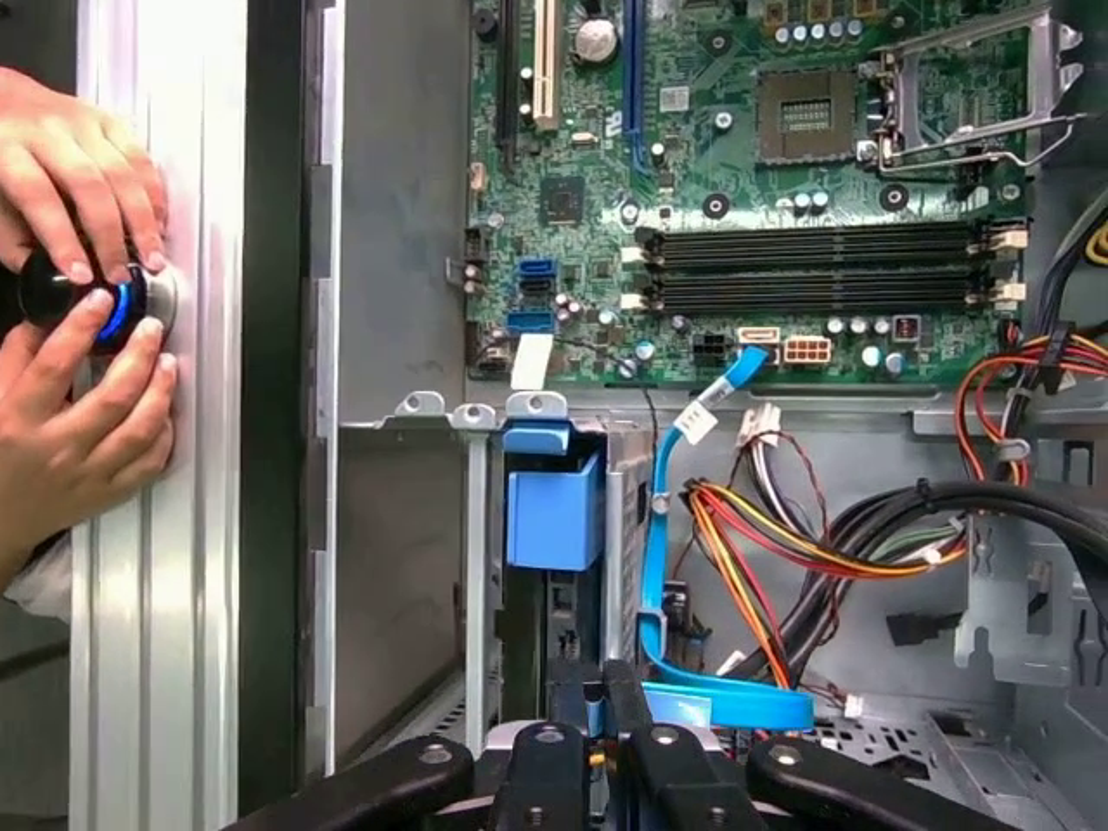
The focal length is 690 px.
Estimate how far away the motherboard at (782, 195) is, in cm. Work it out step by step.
Physical size ≈ 24.6 cm
Edges: (470, 195), (1029, 195)
Size in pixels = 1029 - 470 = 559 px
Distance from the camera = focal length × physical size / size in pixels = 690 × 24.6 / 559 = 30.4 cm
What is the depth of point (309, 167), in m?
0.189
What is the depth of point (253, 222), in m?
0.189
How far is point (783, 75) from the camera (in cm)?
30.1
